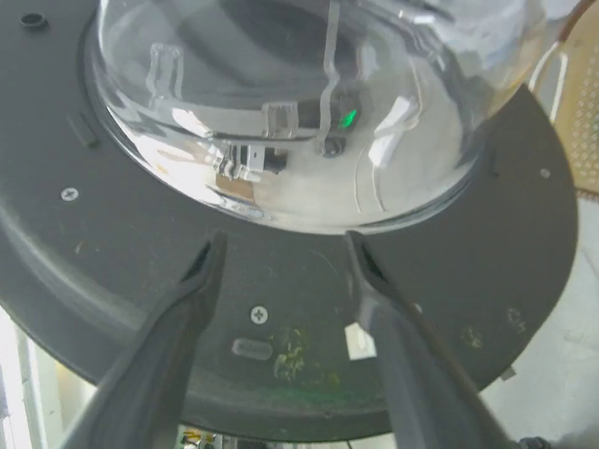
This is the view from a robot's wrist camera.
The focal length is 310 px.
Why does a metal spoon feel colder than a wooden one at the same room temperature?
Metal conducts heat away from your hand faster than wood does.
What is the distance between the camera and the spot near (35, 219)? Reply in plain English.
Close to 0.133 meters.
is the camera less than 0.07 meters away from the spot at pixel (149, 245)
No
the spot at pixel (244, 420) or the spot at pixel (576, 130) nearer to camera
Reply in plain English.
That's the spot at pixel (244, 420).
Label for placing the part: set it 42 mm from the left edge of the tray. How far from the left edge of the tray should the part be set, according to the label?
42 mm
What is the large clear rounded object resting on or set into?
It is on or set into a dark, round-edged panel.
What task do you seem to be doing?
I seem to be reaching for a small piece near the tips of my fingers.
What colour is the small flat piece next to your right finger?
The small flat piece is white.
